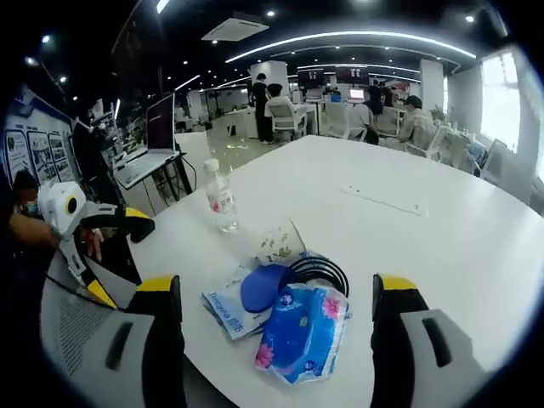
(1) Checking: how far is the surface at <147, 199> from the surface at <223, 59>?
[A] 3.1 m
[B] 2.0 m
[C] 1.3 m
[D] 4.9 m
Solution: D
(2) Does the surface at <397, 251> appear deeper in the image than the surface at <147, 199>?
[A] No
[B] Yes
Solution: A
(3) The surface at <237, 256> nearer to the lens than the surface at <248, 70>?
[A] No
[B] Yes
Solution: B
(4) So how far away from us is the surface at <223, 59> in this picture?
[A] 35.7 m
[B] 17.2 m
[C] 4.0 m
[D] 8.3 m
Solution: C
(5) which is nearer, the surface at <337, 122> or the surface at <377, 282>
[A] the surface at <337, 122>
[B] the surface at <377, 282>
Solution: B
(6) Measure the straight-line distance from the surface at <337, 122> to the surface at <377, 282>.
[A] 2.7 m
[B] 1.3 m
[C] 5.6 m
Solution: A
